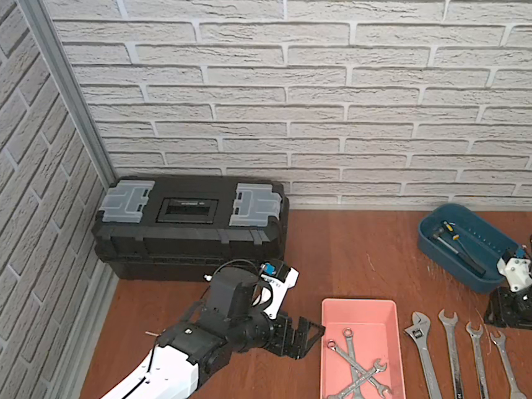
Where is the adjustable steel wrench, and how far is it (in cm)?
(418, 331), 98.3 cm
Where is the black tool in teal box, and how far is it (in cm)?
(446, 232), 117.0 cm
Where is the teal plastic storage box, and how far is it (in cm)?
(454, 238), 115.5 cm
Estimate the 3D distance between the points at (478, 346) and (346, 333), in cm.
28.7
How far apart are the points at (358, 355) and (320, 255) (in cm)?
28.5
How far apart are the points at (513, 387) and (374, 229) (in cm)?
49.8
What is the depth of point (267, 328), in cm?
70.8
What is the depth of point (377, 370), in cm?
91.7
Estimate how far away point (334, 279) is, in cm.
108.8
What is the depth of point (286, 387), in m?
0.916
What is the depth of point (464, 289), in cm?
107.3
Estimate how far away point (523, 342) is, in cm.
98.4
